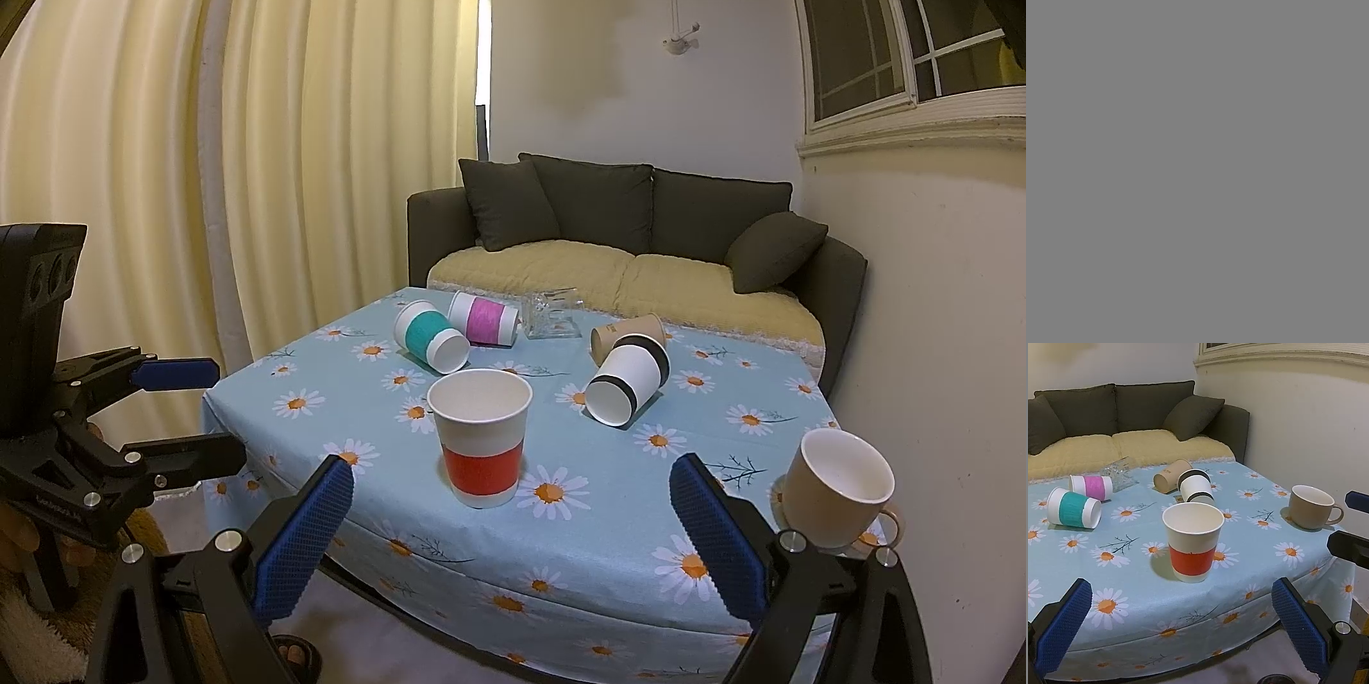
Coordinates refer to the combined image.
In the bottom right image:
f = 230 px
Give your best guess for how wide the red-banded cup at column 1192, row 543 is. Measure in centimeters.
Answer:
6.1 centimeters
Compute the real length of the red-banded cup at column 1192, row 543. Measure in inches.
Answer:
4.1 inches
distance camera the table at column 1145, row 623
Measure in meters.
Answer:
0.258 meters
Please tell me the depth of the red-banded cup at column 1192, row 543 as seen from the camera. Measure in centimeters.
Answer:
25.5 centimeters
